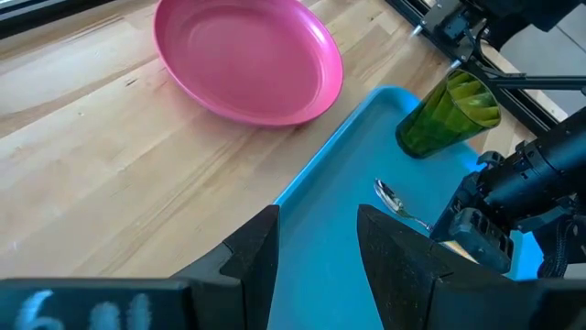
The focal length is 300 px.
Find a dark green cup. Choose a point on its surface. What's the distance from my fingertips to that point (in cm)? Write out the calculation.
Where the fingertips would meet: at (322, 219), depth ~ 11.0 cm
Dark green cup: at (456, 113), depth ~ 36.3 cm
Forward = object depth - fingertip depth = 36.3 - 11.0 = 25.3 cm
Right of the fingertips ~ 18.9 cm
Down from the fingertips ~ -8.6 cm
Total distance = sqrt(forward**2 + right**2 + down**2) = sqrt(25.3**2 + 18.9**2 + (-8.6)**2) = 32.7 cm
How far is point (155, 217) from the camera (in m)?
0.28
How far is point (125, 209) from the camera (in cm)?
27.9
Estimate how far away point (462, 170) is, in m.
0.49
